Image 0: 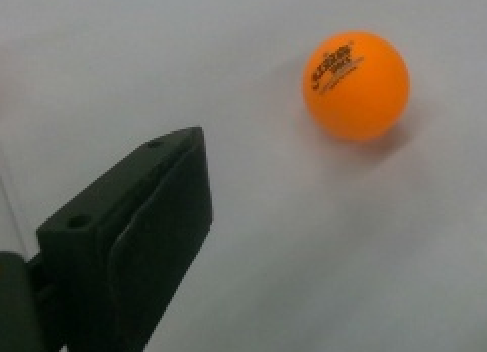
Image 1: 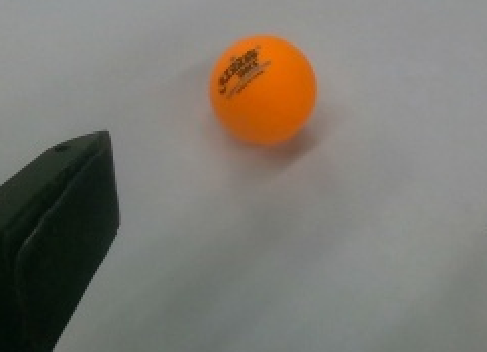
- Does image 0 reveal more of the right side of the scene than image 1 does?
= no
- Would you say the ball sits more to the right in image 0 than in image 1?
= yes
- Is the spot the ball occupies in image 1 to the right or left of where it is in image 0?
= left
